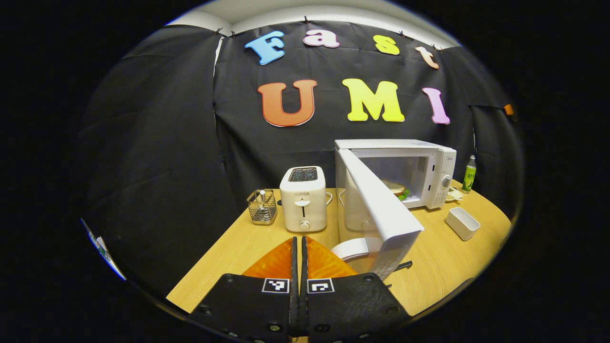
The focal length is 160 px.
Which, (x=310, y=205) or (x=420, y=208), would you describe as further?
(x=420, y=208)

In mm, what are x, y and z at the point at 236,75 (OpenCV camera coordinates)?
(-369, -614, 604)

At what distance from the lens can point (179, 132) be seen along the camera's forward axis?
45.7cm

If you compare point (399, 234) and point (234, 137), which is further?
point (234, 137)

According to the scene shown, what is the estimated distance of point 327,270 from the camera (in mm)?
81

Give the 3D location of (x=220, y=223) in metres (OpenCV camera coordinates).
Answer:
(-0.436, 0.294, 0.668)

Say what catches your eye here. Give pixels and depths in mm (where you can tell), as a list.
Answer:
- microwave oven (395, 171): 518 mm
- tabletop (238, 247): 314 mm
- wire basket (262, 207)
- toaster (303, 198): 348 mm
- microwave door (381, 209)

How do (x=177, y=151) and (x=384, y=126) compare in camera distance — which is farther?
(x=384, y=126)

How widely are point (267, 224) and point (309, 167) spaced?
24.8 cm

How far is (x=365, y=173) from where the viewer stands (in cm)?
18.4

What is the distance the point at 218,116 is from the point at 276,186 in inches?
20.51

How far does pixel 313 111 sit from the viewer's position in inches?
26.88

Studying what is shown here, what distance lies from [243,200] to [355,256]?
2.589 feet

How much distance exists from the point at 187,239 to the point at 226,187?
37.6cm

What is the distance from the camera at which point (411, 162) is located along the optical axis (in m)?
0.446

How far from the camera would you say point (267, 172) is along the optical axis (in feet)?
2.487

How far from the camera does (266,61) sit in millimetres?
600

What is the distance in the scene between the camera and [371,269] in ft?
0.304
